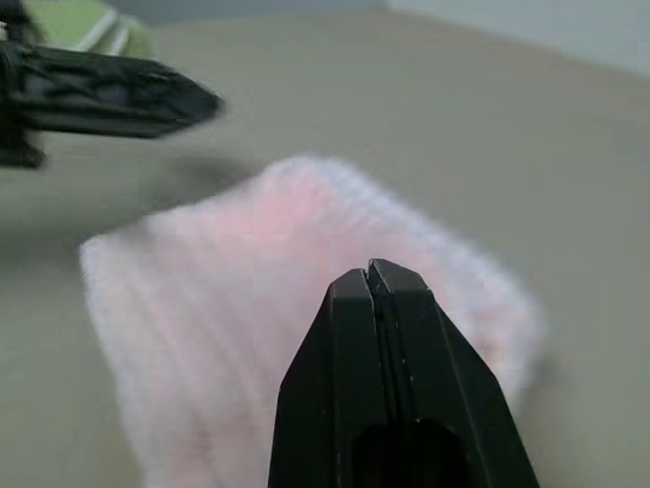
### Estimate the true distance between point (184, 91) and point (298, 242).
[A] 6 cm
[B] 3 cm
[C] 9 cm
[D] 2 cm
C

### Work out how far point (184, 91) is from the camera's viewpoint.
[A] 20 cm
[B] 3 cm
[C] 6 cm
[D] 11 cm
A

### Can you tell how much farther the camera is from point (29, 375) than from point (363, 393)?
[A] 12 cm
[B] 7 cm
A

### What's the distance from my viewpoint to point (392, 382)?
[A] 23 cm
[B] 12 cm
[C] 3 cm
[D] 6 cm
D

